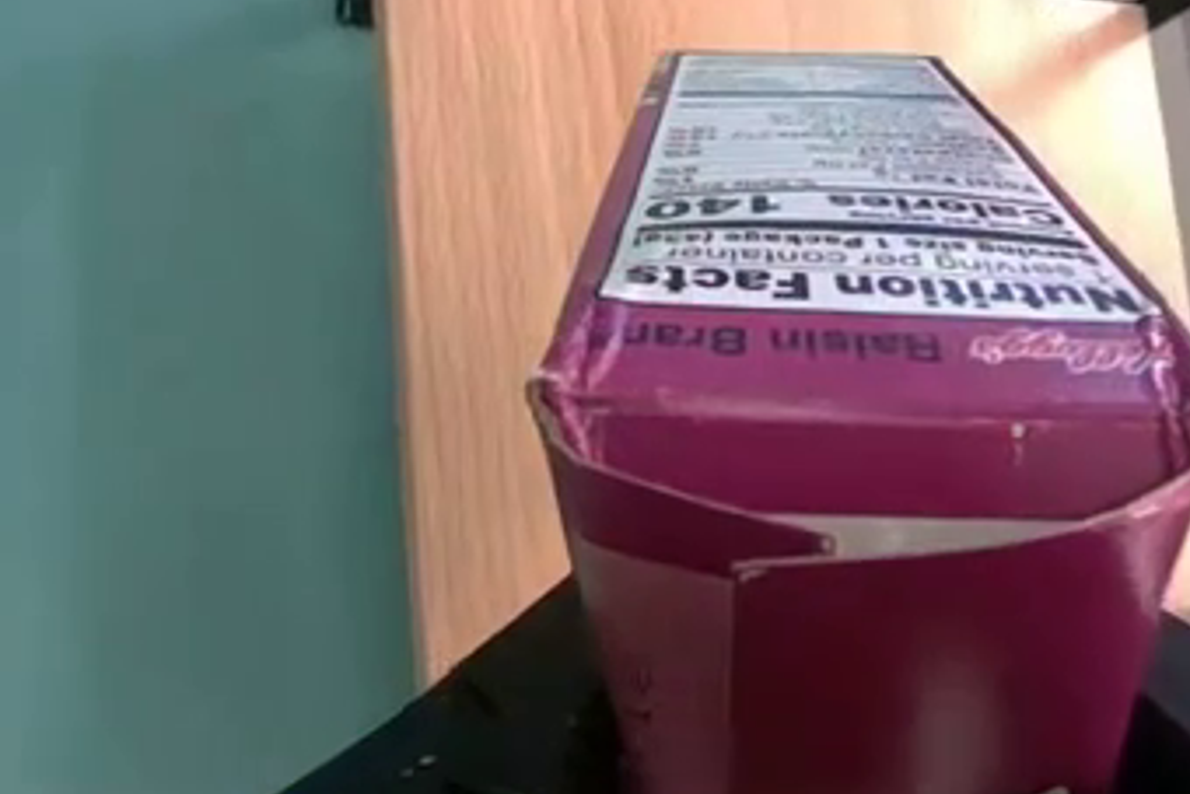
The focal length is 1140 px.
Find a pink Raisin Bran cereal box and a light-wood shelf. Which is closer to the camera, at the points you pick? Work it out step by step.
Pink Raisin Bran cereal box: pixel (873, 442), depth ≈ 5.7 cm
Light-wood shelf: pixel (488, 236), depth ≈ 21.2 cm
Comparison: 5.7 < 21.2
Closer to the camera: pink Raisin Bran cereal box
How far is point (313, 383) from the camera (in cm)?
23.6
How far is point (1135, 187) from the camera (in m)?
0.286
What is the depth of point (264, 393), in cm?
23.1
